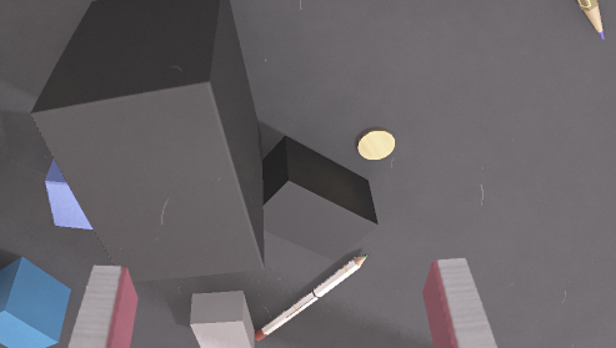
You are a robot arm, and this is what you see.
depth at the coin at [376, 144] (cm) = 27.6
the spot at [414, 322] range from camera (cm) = 40.6
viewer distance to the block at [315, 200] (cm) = 25.7
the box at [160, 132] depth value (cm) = 16.1
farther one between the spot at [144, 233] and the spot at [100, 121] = spot at [144, 233]
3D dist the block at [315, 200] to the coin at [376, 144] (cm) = 4.6
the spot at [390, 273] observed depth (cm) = 35.8
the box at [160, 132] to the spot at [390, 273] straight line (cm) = 23.5
